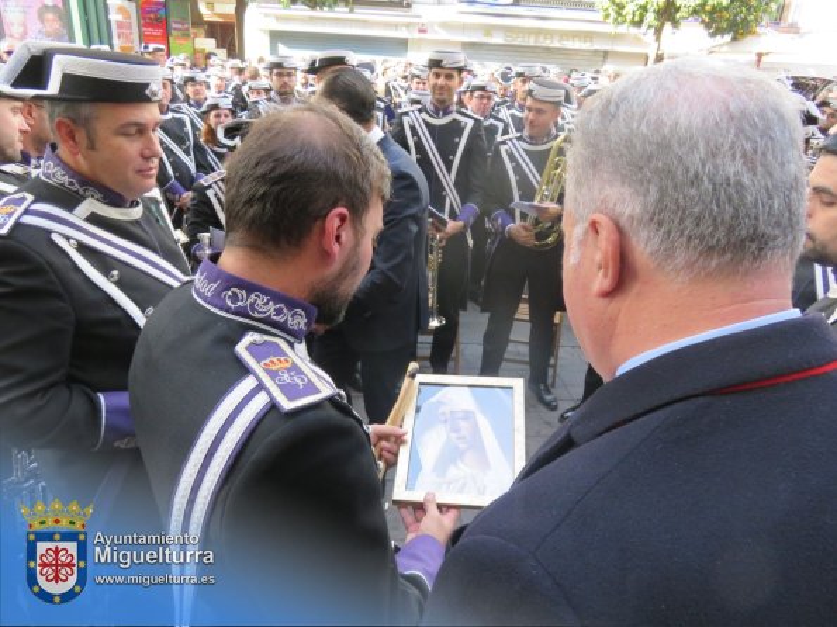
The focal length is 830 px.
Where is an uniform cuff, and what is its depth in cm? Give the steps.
Pixel: (421, 558)
Edges: (401, 572), (441, 543)
Size in the image = sqrt((441 - 401)^2 + (572 - 543)^2) = 49 px
Real size: about 9.9 cm
Distance from the camera = focal length * real size / size in the image = 830 * 9.9 / 49 = 167.7 cm
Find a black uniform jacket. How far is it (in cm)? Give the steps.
Pixel: (394, 264)
Edges: (380, 349), (408, 155)
Size in the image = sqrt((408 - 380)^2 + (349 - 155)^2) = 196 px
Real size: about 66.8 cm
Distance from the camera = focal length * real size / size in the image = 830 * 66.8 / 196 = 282.9 cm
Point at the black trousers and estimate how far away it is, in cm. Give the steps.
Pixel: (508, 301)
Edges: (525, 248), (529, 380)
Size in the image = sqrt((529 - 525)^2 + (380 - 248)^2) = 132 px
Real size: about 61.6 cm
Distance from the camera = focal length * real size / size in the image = 830 * 61.6 / 132 = 387.3 cm
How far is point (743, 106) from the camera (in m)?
1.194
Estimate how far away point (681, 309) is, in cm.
120.9
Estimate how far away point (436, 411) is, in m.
1.924
